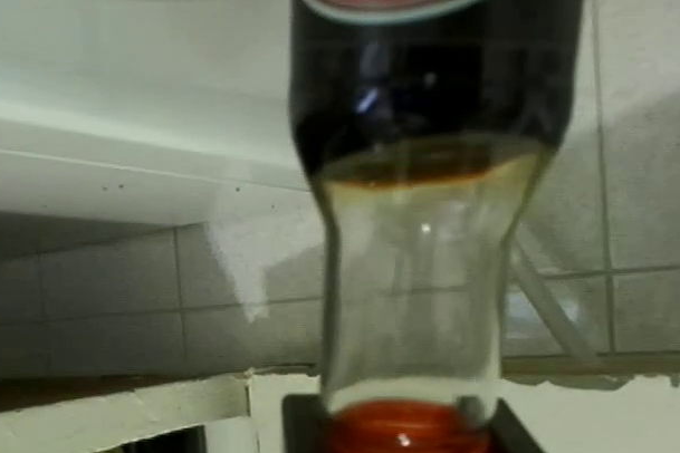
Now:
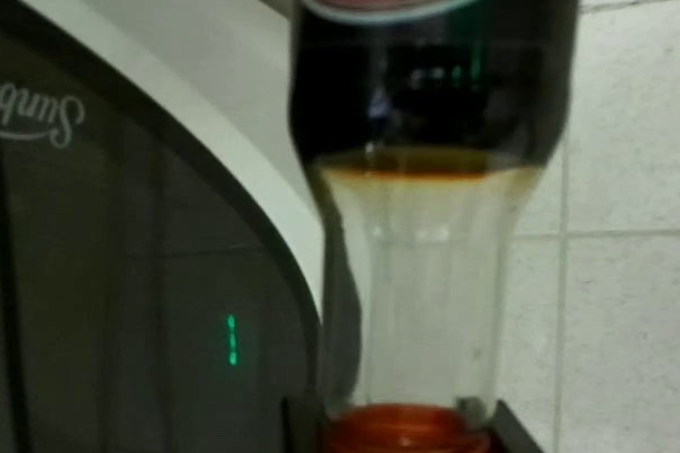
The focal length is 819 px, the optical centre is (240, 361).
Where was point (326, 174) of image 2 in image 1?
moved
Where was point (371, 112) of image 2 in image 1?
moved
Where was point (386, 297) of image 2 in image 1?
moved
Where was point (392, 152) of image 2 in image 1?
moved
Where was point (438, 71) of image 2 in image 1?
moved
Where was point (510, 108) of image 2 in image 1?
moved
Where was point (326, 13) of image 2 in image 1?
moved
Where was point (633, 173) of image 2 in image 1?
out of view
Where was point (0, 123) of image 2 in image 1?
out of view
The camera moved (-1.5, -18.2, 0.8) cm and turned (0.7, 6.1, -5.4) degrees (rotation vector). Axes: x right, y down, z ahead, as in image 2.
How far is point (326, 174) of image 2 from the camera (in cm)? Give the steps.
Match in image 1: it moved, so can't triangulate
Depth ≈ 13.5 cm
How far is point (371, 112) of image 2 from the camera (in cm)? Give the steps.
Match in image 1: it moved, so can't triangulate
Depth ≈ 12.5 cm
